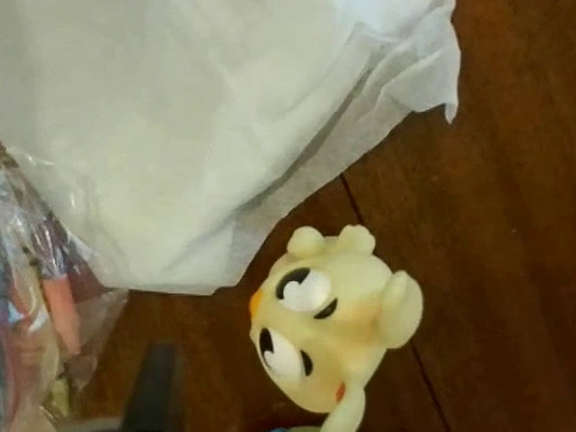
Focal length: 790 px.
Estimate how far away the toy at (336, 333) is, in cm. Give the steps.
True span ≈ 4.9 cm
Edges: (260, 288), (380, 359)
Span in the image = sqrt((380 - 260)^2 + (359 - 288)^2) = 139 px
Distance = focal length * true span / span in the image = 790 * 4.9 / 139 = 27.8 cm
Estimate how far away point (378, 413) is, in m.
0.374
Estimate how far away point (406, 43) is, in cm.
30.9
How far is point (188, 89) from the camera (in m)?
0.320
